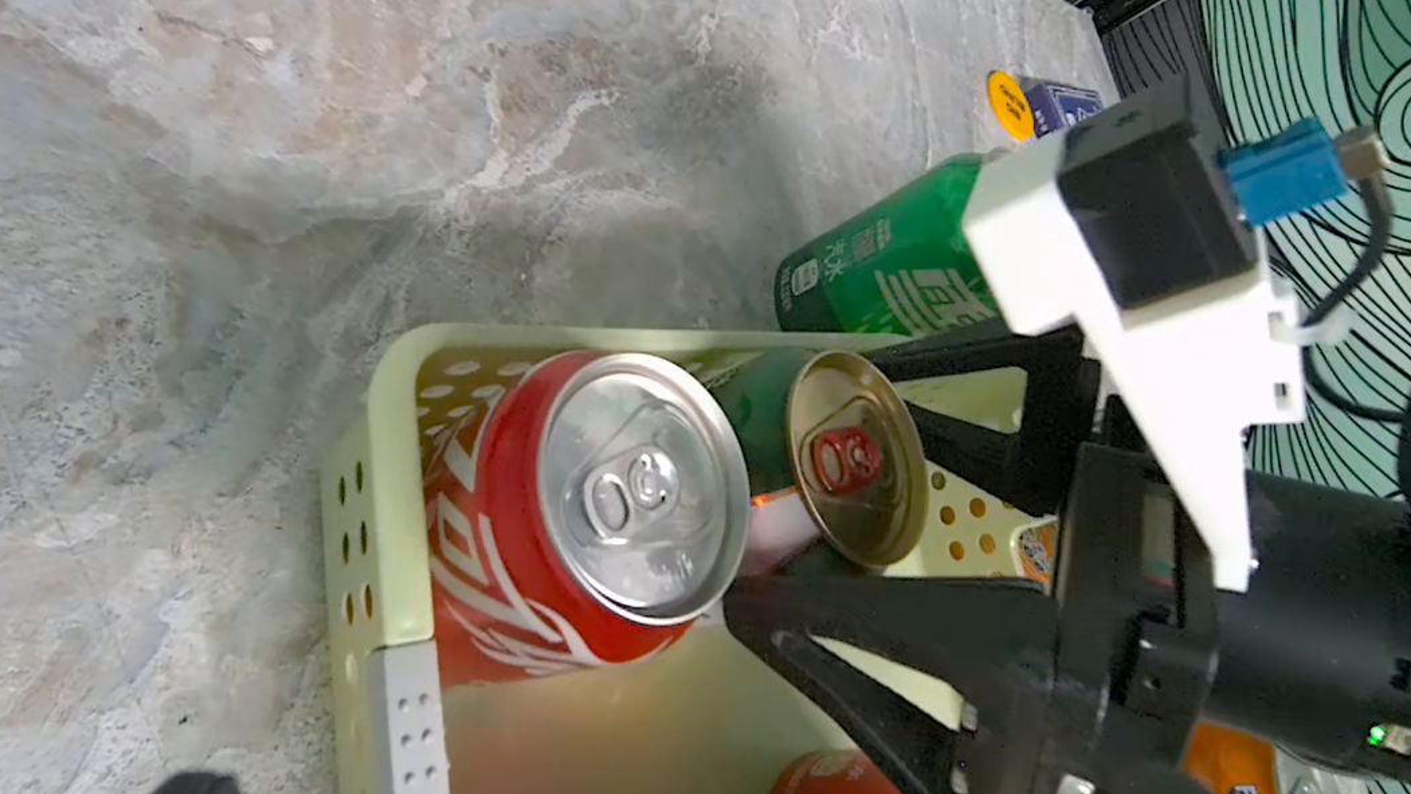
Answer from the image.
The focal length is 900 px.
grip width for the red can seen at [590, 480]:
69 millimeters
